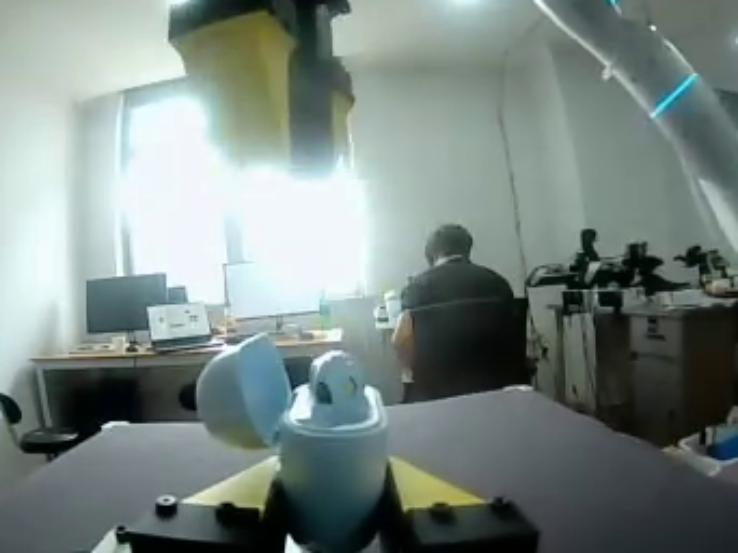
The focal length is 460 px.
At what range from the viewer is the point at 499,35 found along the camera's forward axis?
259.9 cm

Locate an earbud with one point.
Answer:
(337, 389)

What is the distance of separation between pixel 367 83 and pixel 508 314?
200.1 centimetres

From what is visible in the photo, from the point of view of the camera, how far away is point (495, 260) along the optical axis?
285.8cm

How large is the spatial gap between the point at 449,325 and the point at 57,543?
1.400 meters

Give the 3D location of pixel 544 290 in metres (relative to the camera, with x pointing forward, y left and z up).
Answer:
(2.612, -1.068, -0.079)

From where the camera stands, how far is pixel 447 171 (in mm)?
2868

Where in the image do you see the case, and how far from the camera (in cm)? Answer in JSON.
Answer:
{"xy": [331, 463], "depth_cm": 8.2}

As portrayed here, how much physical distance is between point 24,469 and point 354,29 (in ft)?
10.275

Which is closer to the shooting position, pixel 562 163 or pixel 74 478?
pixel 74 478

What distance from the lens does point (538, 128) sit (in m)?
2.800

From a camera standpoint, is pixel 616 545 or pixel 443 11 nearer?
pixel 616 545

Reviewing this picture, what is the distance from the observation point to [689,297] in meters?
1.476

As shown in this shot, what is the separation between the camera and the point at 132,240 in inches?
108.14

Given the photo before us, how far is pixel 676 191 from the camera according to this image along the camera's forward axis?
253.4 centimetres

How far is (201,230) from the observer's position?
278.7 centimetres

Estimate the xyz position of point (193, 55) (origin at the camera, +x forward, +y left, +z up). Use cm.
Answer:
(8.8, 3.8, 5.0)

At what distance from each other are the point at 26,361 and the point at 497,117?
330.4cm

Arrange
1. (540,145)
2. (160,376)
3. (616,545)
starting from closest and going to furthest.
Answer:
(616,545)
(160,376)
(540,145)
